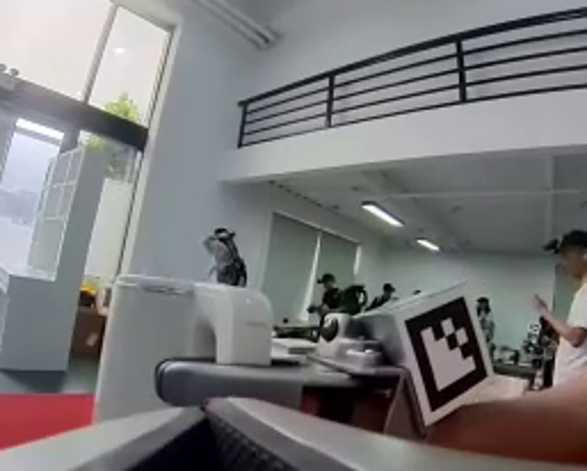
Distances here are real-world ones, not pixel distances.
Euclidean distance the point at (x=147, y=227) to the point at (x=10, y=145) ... 1.67 metres.
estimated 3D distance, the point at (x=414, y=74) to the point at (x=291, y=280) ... 3.34 metres.
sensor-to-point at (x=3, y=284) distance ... 1.82 metres.
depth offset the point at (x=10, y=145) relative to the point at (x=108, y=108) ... -0.77 metres.
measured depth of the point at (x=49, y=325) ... 1.96 metres.
